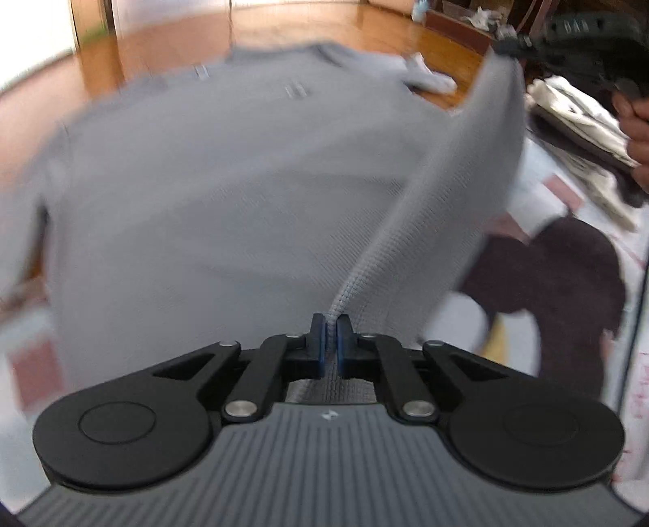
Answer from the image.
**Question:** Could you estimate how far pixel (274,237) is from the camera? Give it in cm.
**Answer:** 21.8

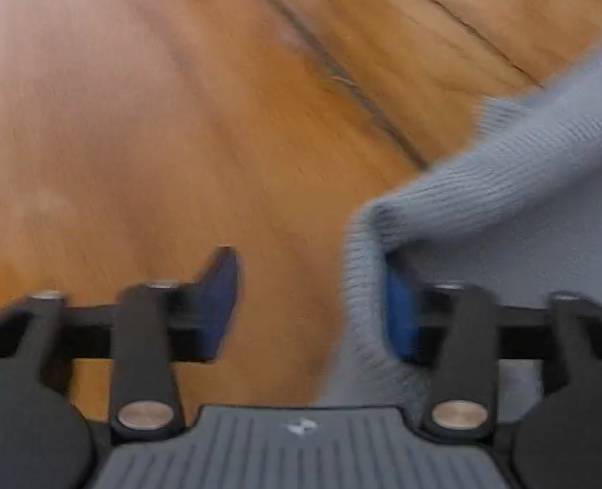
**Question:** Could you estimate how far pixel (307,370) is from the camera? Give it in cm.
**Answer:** 19.3

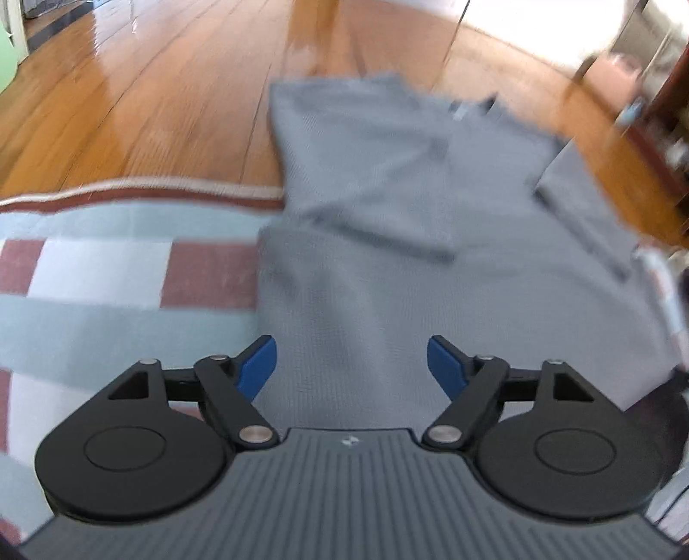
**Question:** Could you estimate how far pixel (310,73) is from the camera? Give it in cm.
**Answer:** 34.5

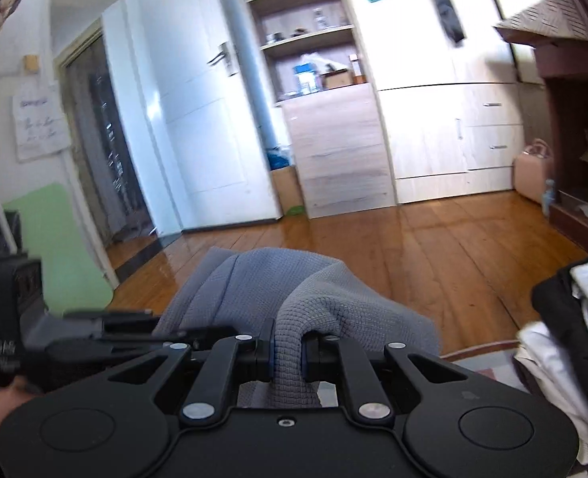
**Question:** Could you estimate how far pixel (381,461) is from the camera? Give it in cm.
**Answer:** 4.0

